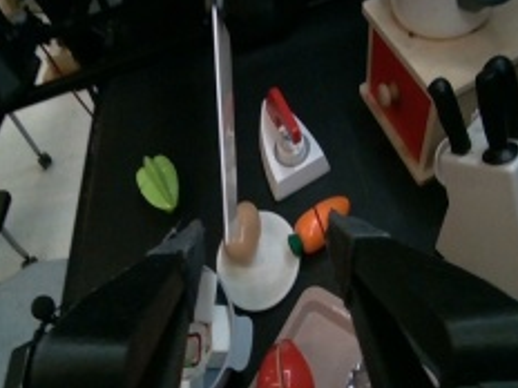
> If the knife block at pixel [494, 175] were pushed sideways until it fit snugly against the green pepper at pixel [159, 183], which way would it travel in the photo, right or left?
left
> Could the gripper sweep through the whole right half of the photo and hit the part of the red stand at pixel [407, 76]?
yes
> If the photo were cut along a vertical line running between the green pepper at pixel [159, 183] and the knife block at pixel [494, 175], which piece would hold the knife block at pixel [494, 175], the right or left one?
right
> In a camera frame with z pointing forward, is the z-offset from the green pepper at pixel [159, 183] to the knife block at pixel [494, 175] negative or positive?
negative
